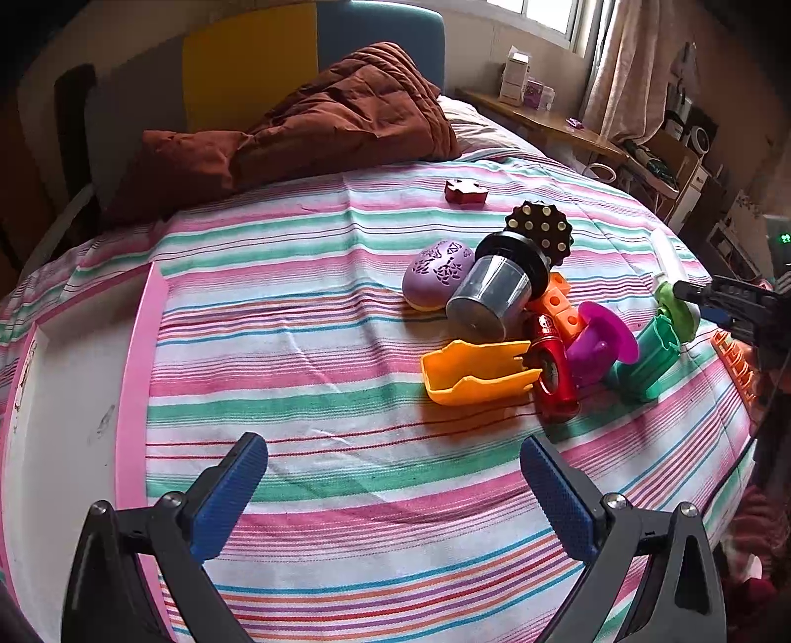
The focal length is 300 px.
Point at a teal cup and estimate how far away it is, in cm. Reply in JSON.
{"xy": [643, 364], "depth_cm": 15.5}
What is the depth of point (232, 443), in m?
0.14
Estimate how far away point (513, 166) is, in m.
0.40
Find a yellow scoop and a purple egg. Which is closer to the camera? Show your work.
Yellow scoop: at (475, 371), depth ≈ 16.2 cm
Purple egg: at (435, 280), depth ≈ 19.0 cm
Comparison: 16.2 < 19.0
Answer: yellow scoop
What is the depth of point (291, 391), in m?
0.16
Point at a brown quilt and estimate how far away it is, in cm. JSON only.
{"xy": [307, 134], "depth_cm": 27.1}
